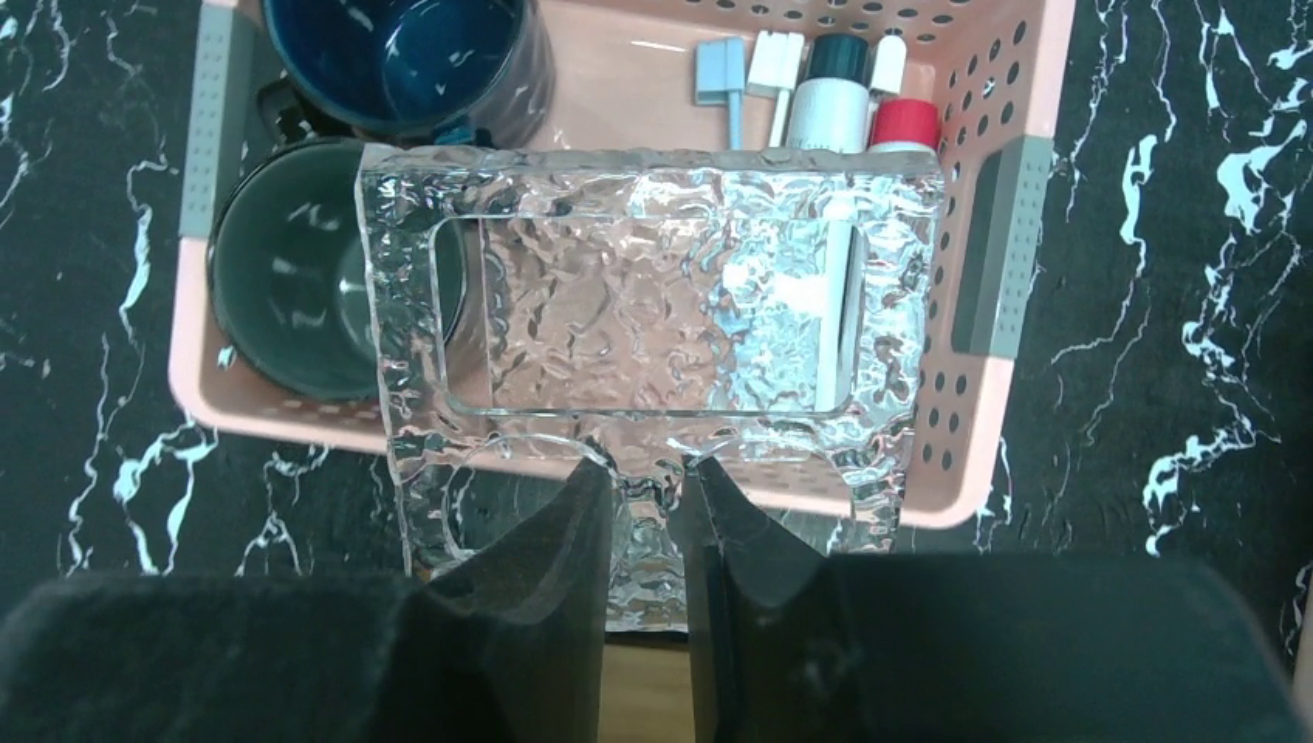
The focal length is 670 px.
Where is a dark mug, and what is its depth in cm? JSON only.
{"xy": [288, 297], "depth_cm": 26.1}
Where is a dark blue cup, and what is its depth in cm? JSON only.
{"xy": [426, 70], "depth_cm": 30.1}
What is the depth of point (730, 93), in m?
0.302
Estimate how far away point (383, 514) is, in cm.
32.2
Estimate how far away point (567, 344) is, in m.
0.128
